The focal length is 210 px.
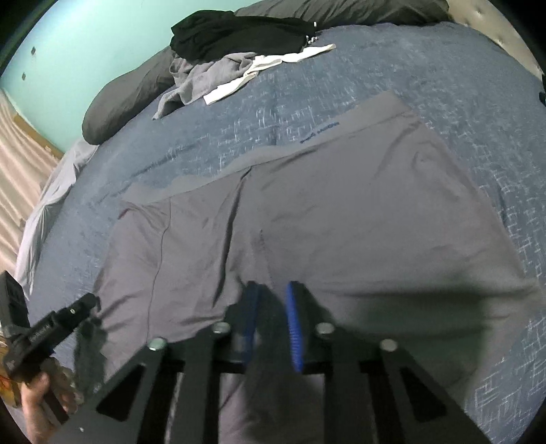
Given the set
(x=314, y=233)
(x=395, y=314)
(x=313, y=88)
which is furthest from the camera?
(x=313, y=88)

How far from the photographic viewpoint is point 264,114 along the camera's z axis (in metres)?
0.220

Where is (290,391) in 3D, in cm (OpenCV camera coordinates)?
(0.9, 7.9, 8.5)

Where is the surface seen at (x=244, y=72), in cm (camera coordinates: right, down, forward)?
(-6.0, -34.9, 35.1)

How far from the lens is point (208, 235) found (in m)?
0.149

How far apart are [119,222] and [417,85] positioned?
42.4cm

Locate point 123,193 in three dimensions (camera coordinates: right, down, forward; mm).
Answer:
(-246, -69, 278)

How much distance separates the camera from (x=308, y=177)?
0.146m

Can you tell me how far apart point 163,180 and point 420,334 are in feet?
0.939

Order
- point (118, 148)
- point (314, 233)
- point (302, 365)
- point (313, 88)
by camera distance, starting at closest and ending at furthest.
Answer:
1. point (302, 365)
2. point (314, 233)
3. point (313, 88)
4. point (118, 148)

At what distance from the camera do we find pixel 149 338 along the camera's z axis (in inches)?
5.23

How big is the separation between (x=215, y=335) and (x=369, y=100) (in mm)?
230

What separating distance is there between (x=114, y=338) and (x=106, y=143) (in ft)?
3.292

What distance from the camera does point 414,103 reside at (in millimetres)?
148

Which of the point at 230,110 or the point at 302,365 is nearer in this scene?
the point at 302,365

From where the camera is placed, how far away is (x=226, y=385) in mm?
97

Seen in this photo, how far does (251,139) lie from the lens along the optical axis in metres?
0.202

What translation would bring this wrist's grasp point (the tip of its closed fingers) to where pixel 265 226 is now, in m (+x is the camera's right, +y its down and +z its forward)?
(-0.005, -0.042, 0.006)

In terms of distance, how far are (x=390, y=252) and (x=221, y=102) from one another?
0.350 meters

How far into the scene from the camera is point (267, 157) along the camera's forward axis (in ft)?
0.555

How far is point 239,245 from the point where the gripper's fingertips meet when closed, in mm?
38

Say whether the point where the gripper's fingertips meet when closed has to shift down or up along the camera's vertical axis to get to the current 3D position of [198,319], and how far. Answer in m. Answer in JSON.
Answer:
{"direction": "down", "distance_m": 0.019}

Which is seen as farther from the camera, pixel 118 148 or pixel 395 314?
pixel 118 148

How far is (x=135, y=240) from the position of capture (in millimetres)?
197

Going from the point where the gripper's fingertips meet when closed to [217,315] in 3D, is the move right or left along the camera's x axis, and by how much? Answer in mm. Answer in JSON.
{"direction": "left", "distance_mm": 35}

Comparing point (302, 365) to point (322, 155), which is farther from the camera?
point (322, 155)

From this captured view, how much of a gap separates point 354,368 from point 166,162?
303 millimetres
